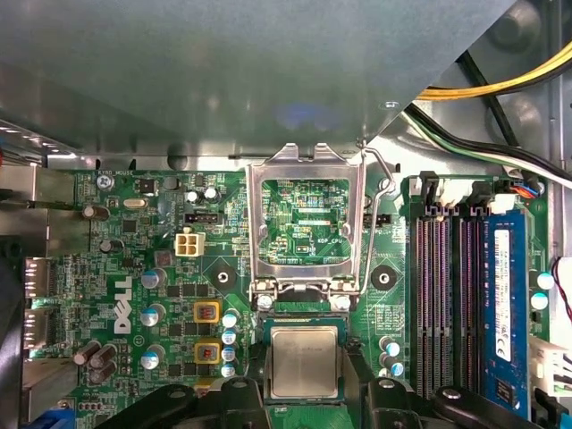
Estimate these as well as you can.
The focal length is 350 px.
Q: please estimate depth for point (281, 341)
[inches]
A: Roughly 6.1 in
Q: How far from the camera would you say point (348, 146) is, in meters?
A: Roughly 0.152 m
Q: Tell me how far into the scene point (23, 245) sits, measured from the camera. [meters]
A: Roughly 0.112 m
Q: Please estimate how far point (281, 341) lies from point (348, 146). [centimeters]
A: Roughly 9.0 cm
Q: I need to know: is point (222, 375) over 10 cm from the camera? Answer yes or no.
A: Yes
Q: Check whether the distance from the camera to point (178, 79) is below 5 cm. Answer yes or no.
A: No
